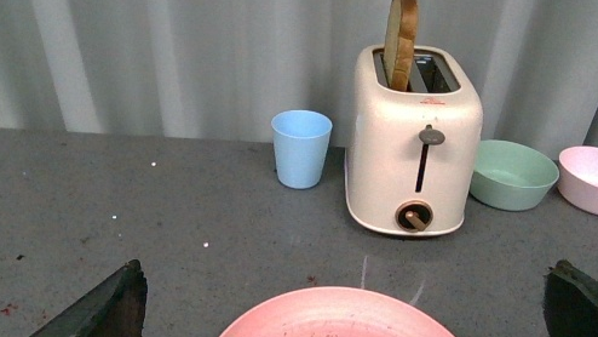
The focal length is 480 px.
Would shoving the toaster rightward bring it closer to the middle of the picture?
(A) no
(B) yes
(A)
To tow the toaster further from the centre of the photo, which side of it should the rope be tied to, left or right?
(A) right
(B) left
(A)
